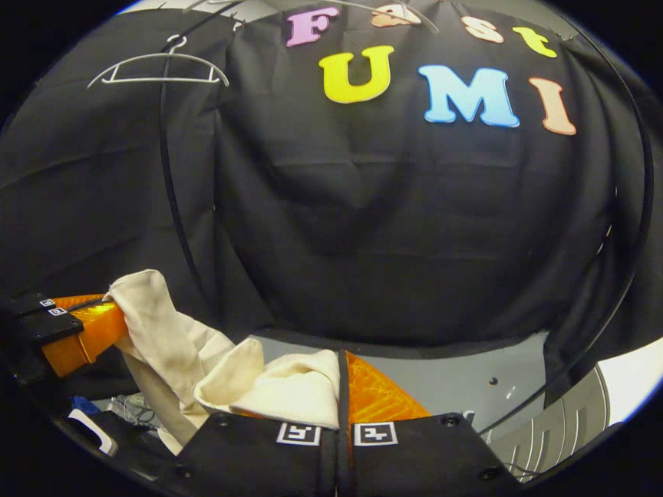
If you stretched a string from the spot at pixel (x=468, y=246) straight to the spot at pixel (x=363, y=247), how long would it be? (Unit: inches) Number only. 14.6
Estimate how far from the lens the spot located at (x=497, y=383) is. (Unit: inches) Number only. 24.6
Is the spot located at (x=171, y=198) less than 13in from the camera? No
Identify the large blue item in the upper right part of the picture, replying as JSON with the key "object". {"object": "letter M"}
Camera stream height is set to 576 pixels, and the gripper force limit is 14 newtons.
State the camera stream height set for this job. 576 pixels
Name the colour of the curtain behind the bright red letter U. Black, but the U is yellow.
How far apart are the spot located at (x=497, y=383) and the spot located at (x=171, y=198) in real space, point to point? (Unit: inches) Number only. 48.2
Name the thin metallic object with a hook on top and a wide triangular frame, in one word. Hanger
